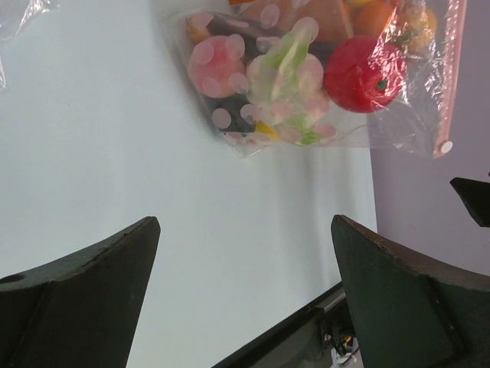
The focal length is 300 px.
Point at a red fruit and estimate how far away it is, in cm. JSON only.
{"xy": [366, 69], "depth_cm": 29.0}
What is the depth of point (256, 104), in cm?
34.3
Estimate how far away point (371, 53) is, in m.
0.287
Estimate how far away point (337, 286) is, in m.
0.639
